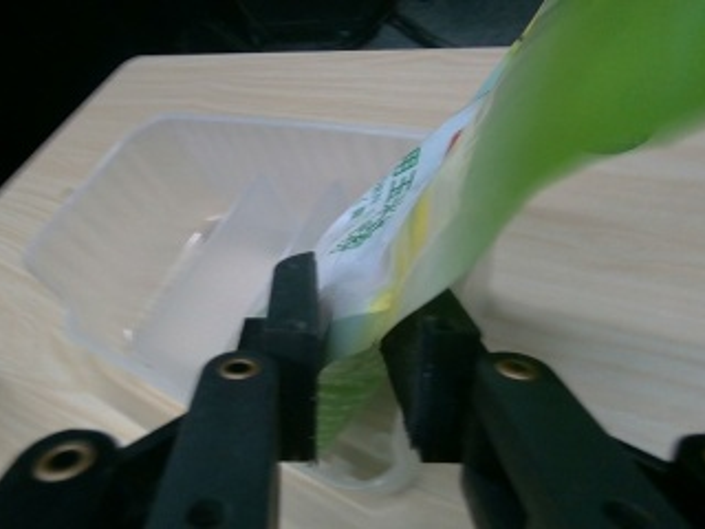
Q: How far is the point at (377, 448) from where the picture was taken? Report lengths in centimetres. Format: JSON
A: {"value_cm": 23.2}
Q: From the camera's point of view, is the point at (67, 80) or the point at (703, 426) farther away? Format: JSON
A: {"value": "point at (67, 80)"}
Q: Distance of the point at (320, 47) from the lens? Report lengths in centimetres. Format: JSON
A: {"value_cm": 159.7}
